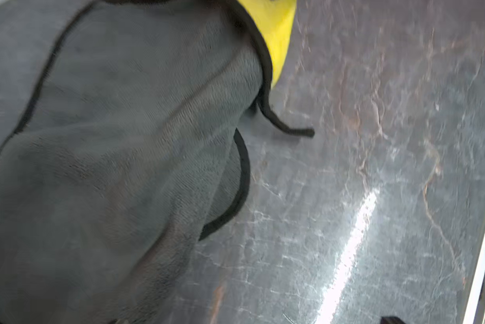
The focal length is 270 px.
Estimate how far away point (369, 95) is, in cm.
27.3
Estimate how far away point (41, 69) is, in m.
0.229
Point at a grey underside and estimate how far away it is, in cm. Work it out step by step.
Position in the image: (111, 169)
Opposite edges: (30, 117), (206, 217)
Size in the image = √((206 − 30)² + (217 − 117)²) = 202 px
Real size ≈ 16.5 cm
Distance from the camera = focal length × real size ÷ size in the image = 270 × 16.5 ÷ 202 = 22.1 cm
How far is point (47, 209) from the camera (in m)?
0.197
